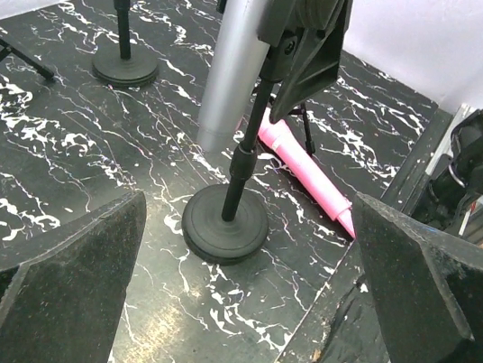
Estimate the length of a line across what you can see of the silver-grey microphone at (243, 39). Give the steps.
Actual span ~ 2.9 cm
Edge pixels: (220, 30), (267, 48)
Span in the image = sqrt((267 - 220)**2 + (48 - 30)**2) = 50 px
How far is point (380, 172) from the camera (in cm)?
57.0
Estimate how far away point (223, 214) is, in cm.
42.8
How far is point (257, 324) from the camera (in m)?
0.381
